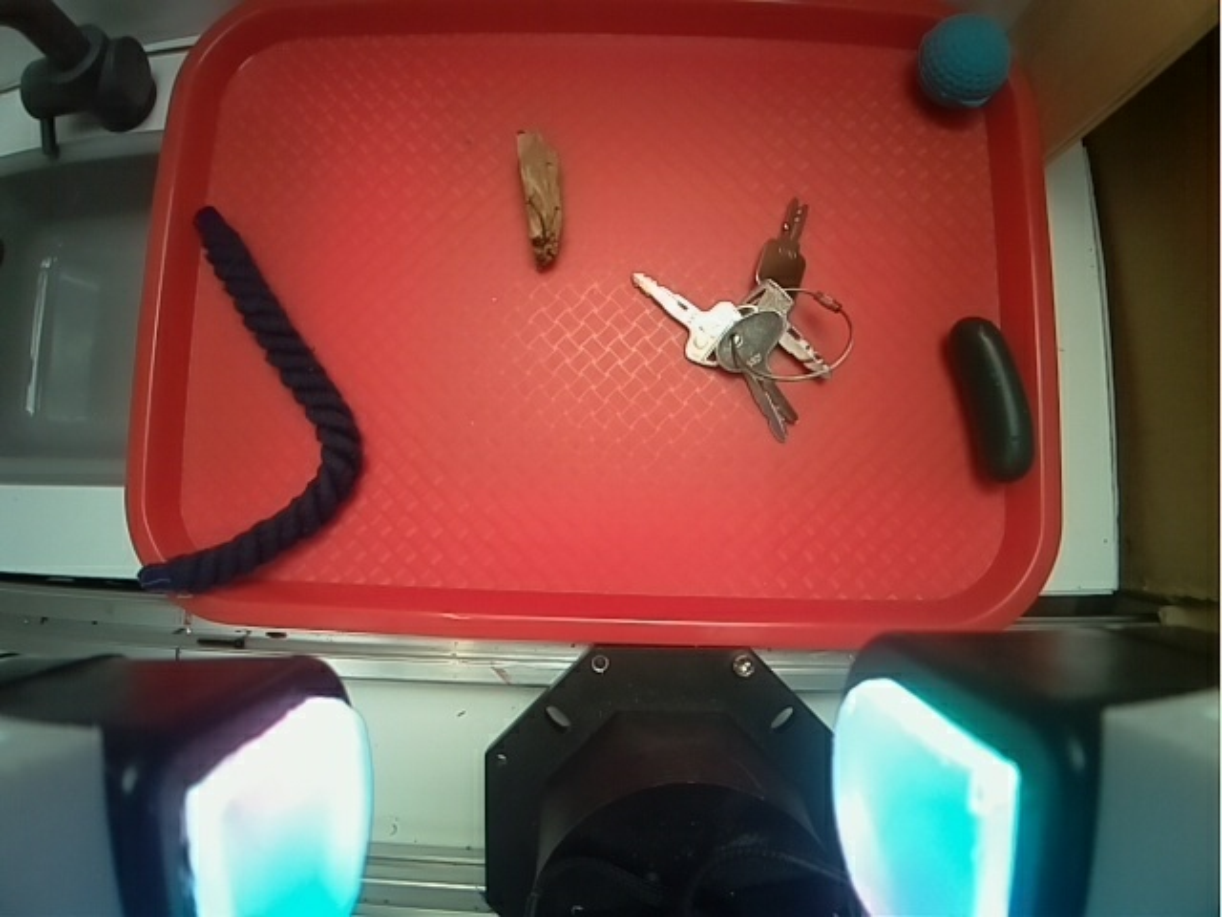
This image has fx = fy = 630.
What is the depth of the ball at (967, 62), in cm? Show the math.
Actual size ~ 4.1 cm
Edge pixels: (917, 62), (1011, 62)
Size in pixels = 1011 - 917 = 94 px
Distance = focal length * actual size / size in pixels = 630 * 4.1 / 94 = 27.5 cm
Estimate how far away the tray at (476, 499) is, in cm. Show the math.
Actual size ~ 40.8 cm
Edge pixels: (142, 324), (1053, 324)
Size in pixels = 1053 - 142 = 911 px
Distance = focal length * actual size / size in pixels = 630 * 40.8 / 911 = 28.2 cm
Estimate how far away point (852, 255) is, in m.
0.281
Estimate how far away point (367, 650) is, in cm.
28.0
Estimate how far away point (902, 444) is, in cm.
27.6
